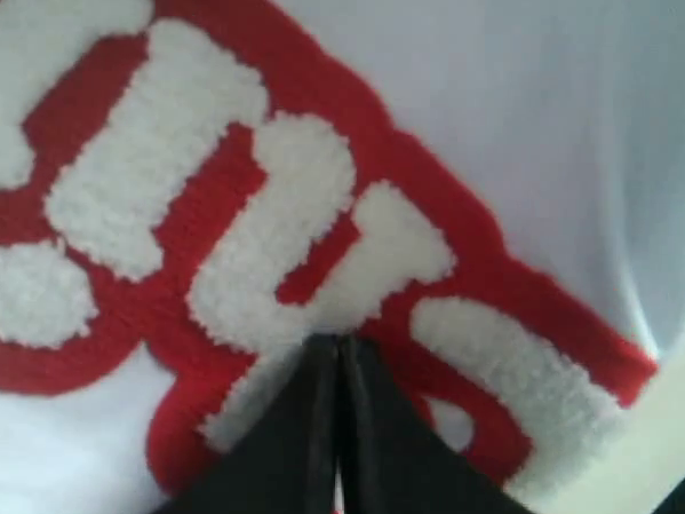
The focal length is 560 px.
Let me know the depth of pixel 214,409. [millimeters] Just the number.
110
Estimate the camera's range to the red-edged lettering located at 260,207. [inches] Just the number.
3.8
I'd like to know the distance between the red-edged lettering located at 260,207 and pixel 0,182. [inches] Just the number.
1.5
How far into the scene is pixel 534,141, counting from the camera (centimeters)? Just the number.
10.7
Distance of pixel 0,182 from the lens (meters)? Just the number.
0.084
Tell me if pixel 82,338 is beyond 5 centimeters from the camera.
yes
